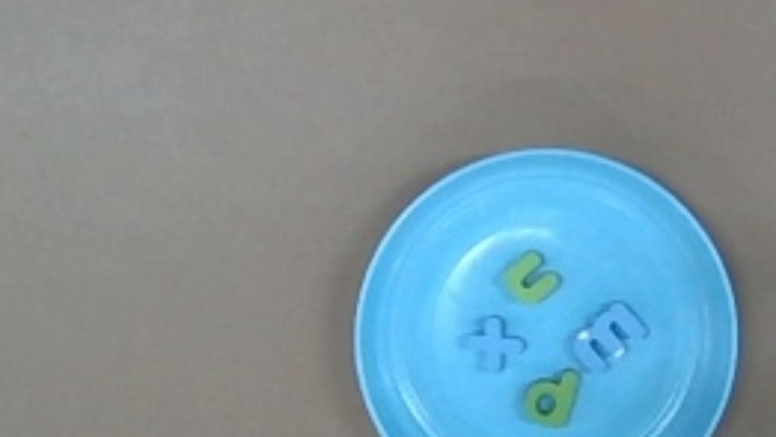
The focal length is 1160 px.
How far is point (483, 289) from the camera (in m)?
0.618
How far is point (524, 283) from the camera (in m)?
0.617
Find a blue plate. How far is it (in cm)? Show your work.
Position in the image: (545, 304)
Edges: (358, 338), (735, 338)
Apparent size = 735 - 358 = 377 px
Real size ≈ 19.8 cm
Depth = focal length · real size / apparent size = 1160 · 19.8 / 377 = 60.9 cm
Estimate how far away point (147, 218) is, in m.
0.620
